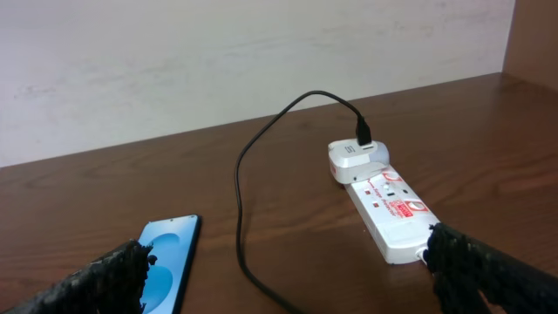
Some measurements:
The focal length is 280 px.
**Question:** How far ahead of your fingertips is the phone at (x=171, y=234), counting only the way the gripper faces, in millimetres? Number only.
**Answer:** 193

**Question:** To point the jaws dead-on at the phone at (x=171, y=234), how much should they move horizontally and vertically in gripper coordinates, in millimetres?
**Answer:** 126 left, 152 down

